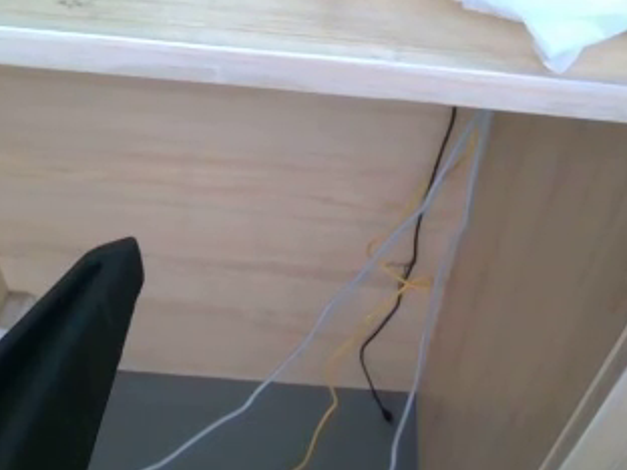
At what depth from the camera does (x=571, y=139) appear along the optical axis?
58.2cm

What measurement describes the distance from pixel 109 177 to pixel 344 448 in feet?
2.023

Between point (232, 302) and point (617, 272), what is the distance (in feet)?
2.569

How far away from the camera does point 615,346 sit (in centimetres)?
44.8

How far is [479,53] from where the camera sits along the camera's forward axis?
11.80 inches

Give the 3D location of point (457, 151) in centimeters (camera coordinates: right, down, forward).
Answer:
(19.1, -10.9, 88.9)

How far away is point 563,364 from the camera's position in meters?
0.542

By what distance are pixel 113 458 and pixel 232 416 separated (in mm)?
218

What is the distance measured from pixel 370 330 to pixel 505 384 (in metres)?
0.483

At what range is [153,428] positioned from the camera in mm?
1228

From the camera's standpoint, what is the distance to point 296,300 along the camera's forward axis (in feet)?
3.726

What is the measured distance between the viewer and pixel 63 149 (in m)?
0.973

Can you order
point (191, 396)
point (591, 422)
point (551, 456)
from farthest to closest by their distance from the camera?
point (191, 396) > point (551, 456) > point (591, 422)

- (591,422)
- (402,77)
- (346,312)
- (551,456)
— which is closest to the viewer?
(402,77)

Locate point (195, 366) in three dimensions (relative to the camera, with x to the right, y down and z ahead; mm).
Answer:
(-223, 254, 1291)

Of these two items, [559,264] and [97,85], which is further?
[97,85]

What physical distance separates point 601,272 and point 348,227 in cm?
55.3

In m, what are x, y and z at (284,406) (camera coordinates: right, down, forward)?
(-0.053, 0.324, 1.253)

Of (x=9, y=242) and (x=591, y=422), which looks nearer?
(x=591, y=422)

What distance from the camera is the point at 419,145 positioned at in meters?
0.906

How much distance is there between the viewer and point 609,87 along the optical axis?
0.281 m

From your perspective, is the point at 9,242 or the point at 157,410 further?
the point at 157,410

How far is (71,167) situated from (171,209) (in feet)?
0.494
